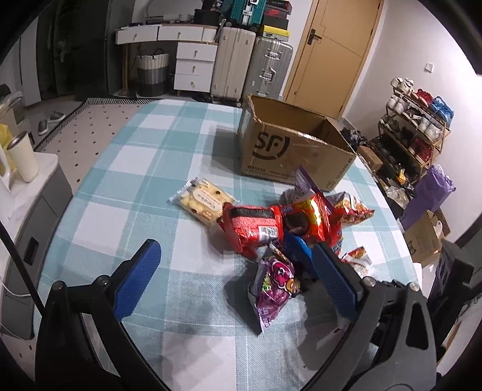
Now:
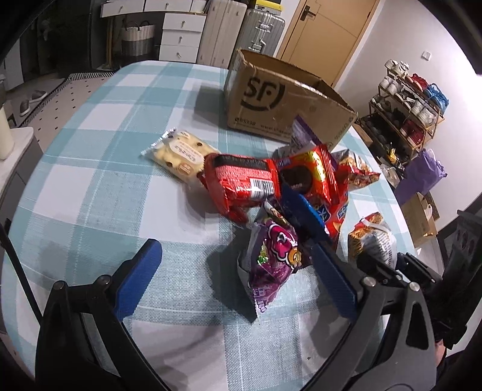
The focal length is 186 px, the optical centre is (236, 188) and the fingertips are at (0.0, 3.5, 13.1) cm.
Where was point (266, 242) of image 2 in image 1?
[269, 274]
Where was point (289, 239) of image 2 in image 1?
[287, 272]
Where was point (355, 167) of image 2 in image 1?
[349, 208]
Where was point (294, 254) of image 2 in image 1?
[291, 283]
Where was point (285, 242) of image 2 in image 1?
[284, 274]
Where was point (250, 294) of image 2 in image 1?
[257, 312]
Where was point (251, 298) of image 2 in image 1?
[258, 316]
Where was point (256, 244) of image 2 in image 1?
[261, 276]
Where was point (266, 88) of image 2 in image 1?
[273, 141]
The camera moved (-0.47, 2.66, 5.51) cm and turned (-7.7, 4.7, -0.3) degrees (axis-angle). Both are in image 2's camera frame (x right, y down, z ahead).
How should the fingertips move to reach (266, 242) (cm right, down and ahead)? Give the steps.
In image 1: (269, 274)
Lens distortion: too large to triangulate
Depth by eye ≈ 15.8 cm
Right of the camera ≈ 2.7 cm
Down from the camera ≈ 4.8 cm
Offset = (right, down, depth) - fingertips = (2.7, 4.8, 15.8) - (0.0, 3.5, 13.1) = (2.7, 1.3, 2.7) cm
Between the fingers? no
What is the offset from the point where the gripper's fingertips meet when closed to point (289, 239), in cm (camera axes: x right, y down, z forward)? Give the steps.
In image 1: (287, 272)
Lens distortion: too large to triangulate
Depth by eye ≈ 15.7 cm
Right of the camera ≈ 4.7 cm
Down from the camera ≈ 4.6 cm
Offset = (right, down, depth) - fingertips = (4.7, 4.6, 15.7) - (0.0, 3.5, 13.1) = (4.7, 1.1, 2.6) cm
Between the fingers? no
